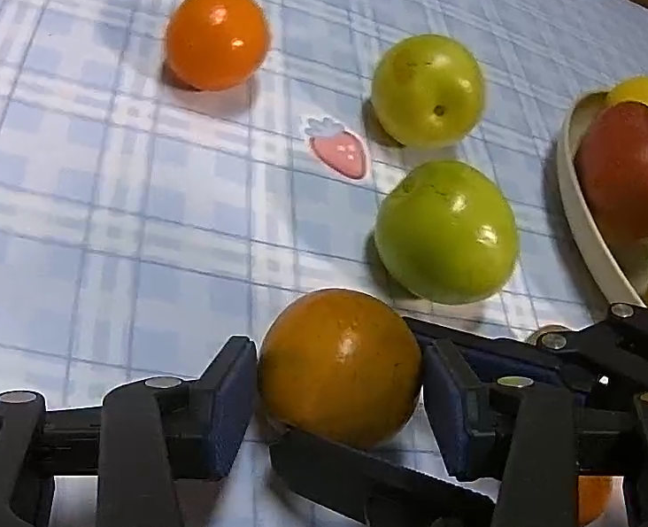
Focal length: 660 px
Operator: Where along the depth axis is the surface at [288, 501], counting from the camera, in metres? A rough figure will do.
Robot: 0.17
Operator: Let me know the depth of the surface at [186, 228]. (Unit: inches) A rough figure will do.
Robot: 8
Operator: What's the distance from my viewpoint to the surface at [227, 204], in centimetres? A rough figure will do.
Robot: 21
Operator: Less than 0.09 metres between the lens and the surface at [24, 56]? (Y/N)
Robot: N
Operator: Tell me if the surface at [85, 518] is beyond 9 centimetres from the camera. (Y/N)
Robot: Y
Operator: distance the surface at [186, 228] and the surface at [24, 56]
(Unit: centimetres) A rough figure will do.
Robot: 8
